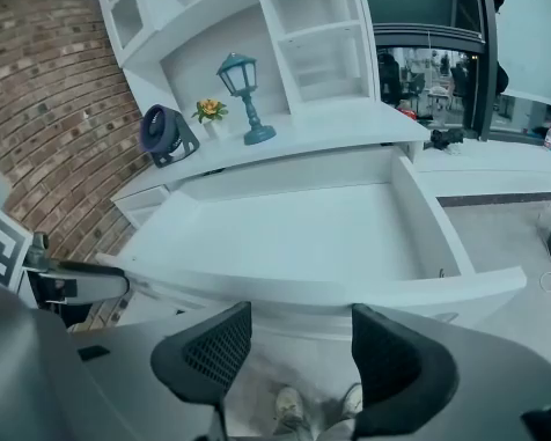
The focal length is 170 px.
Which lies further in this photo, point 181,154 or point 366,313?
point 181,154

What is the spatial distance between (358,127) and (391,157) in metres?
0.087

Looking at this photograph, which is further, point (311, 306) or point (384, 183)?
point (384, 183)

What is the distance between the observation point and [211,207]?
0.473 metres

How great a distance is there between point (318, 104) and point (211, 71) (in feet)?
2.112

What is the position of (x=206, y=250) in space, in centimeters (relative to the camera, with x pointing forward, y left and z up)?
(28.6, 11.5, -5.0)

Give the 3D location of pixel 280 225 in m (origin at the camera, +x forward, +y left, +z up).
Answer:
(0.333, -0.010, -0.009)

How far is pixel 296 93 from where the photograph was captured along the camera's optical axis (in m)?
0.576

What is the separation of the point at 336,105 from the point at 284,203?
1.217 feet

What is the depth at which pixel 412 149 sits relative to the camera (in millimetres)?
234

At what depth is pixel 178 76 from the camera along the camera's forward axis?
774 mm

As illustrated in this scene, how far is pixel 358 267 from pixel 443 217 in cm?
10.6

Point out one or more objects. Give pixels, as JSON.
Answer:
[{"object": "drawer", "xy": [298, 236]}]

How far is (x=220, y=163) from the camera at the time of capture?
33.5 cm

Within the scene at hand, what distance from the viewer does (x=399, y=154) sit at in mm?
248

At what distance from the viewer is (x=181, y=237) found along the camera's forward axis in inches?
16.34

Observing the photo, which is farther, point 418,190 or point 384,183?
point 384,183

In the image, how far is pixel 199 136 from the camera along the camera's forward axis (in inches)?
32.51
